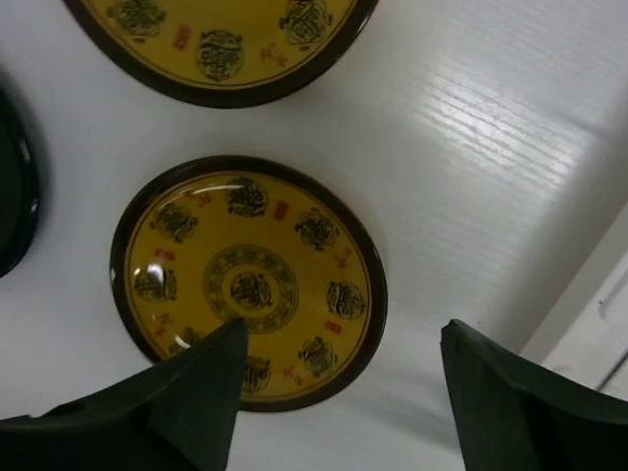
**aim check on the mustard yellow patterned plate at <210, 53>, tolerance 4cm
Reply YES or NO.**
NO

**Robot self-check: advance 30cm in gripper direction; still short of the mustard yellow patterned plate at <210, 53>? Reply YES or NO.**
NO

